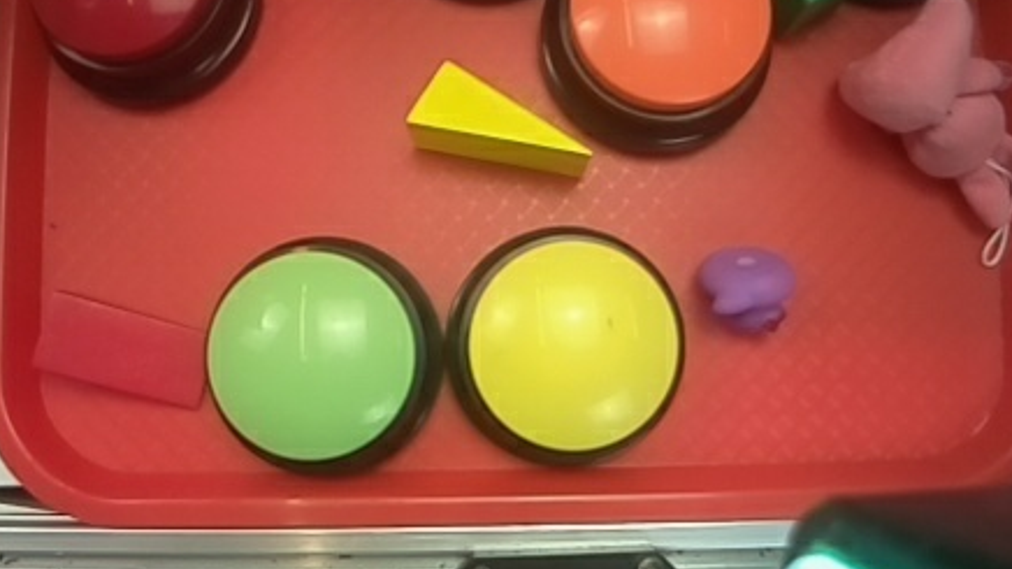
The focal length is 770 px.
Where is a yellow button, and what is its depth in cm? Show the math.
Location: (567, 349)
Opposite edges: (446, 347), (683, 347)
Size in the image = 683 - 446 = 237 px
Actual size ≈ 8.2 cm
Distance = focal length × actual size / size in the image = 770 × 8.2 / 237 = 26.6 cm
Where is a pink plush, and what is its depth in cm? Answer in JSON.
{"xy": [941, 101], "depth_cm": 25.9}
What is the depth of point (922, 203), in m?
0.297
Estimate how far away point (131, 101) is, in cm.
28.8
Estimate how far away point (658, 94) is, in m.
0.263
